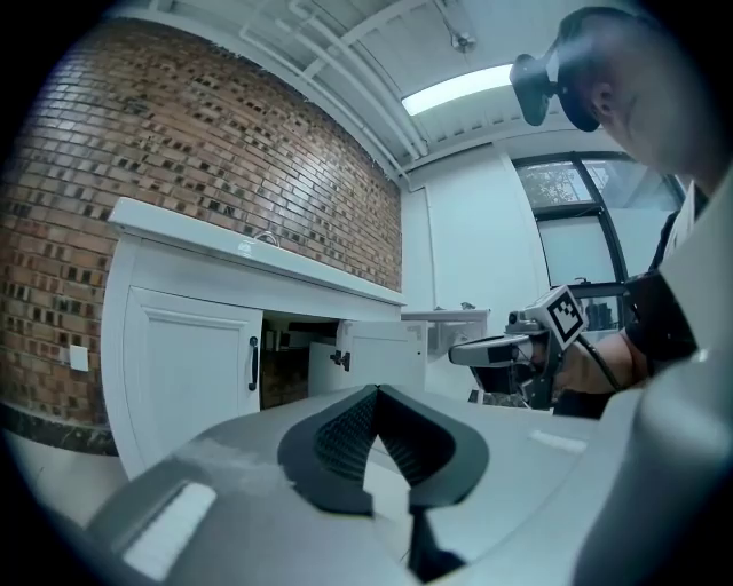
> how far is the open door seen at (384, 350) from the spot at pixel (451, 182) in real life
The 3D distance between the spot at pixel (451, 182) and the open door seen at (384, 350) comes to 204 cm.
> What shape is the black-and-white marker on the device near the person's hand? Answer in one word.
Square
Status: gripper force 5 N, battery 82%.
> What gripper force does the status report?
The status reports a gripper force of 5 N.
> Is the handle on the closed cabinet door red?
No, the handle on the closed cabinet door is black.
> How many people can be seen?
One person can be seen.
